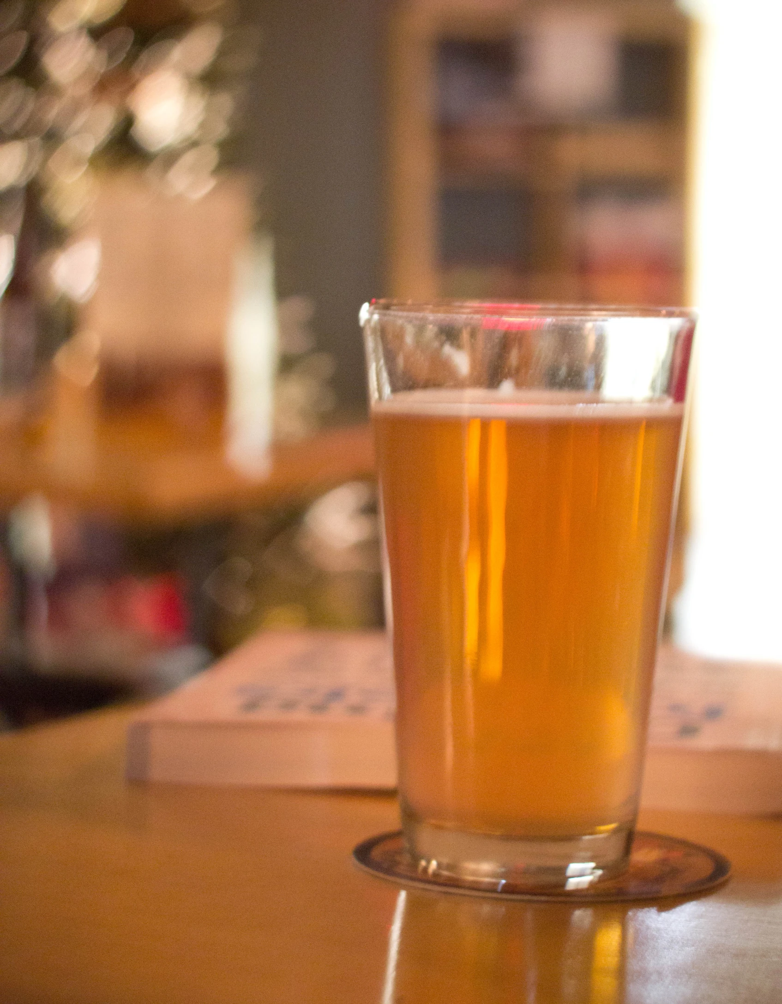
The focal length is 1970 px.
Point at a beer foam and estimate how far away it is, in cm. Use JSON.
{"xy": [522, 405], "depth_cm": 51.0}
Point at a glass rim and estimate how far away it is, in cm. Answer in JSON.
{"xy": [515, 311], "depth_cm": 50.9}
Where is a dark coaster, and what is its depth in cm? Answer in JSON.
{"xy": [636, 881], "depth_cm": 51.5}
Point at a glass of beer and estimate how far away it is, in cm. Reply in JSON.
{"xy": [525, 574], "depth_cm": 51.3}
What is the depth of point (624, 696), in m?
0.521
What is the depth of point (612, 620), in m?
0.518
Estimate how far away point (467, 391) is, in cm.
51.3
